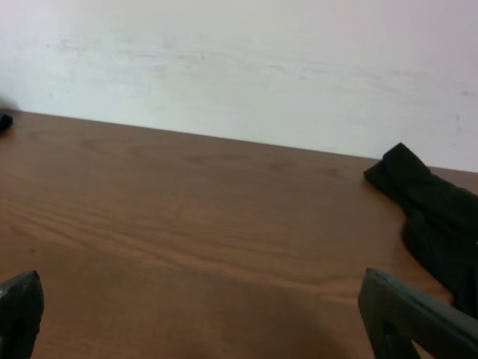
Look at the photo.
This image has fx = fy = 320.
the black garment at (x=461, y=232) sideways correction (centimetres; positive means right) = 31.9
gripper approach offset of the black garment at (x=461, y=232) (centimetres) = 25.8
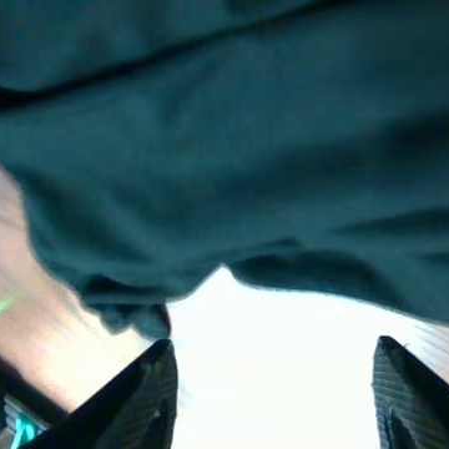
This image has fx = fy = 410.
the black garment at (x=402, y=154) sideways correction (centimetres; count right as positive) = 4.7
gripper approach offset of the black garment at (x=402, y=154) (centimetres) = 7.2
